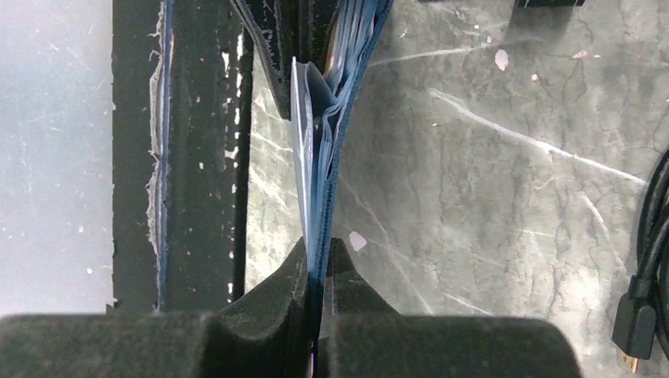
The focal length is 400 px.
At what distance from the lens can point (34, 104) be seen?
0.34 metres

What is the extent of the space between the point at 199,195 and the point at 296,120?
166mm

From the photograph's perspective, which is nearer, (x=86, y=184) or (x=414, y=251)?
(x=414, y=251)

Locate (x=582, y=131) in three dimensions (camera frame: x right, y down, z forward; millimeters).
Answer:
(97, -23, 156)

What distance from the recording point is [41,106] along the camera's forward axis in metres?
0.34

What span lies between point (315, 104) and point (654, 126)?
0.421 feet

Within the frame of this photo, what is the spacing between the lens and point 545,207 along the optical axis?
0.16 metres

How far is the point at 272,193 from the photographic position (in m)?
0.23

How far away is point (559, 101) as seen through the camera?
160 millimetres

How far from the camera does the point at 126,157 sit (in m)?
0.28

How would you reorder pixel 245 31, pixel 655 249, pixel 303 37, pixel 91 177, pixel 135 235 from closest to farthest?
pixel 303 37
pixel 655 249
pixel 245 31
pixel 135 235
pixel 91 177

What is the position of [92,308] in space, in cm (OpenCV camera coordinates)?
(-19.2, 9.5, 31.6)

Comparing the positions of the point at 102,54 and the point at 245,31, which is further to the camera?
the point at 102,54

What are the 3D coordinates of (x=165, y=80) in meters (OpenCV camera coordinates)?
(-0.110, -0.071, 0.263)

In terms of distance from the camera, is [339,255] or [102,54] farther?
[102,54]

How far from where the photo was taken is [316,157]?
0.11m

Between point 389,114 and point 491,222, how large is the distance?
69 millimetres

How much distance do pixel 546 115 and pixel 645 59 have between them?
0.120 ft

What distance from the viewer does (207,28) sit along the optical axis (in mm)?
247

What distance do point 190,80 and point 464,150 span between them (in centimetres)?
17.6

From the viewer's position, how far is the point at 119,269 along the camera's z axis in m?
0.29

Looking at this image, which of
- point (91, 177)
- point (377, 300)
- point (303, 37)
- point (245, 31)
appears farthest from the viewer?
point (91, 177)

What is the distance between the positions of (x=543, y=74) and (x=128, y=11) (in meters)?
0.26
